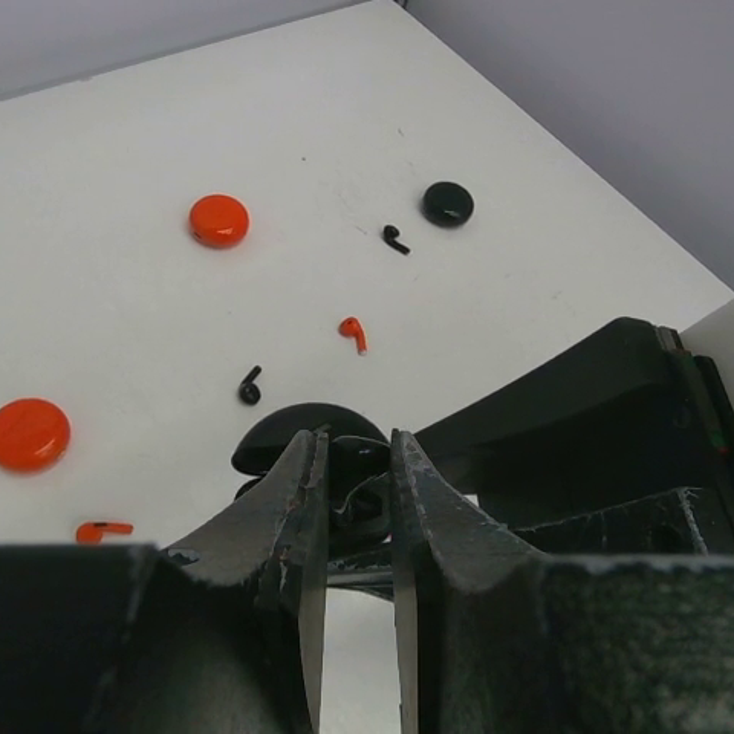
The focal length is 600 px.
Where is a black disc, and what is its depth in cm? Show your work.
Position in the image: (447, 202)
Edge pixels: (422, 205), (473, 205)
Span in the image = 473 - 422 = 51 px
Physical span ~ 4.8 cm
Depth = focal length * physical span / span in the image = 600 * 4.8 / 51 = 56.5 cm
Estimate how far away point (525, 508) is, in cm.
20.0
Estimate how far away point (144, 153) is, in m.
0.536
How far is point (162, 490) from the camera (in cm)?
39.4
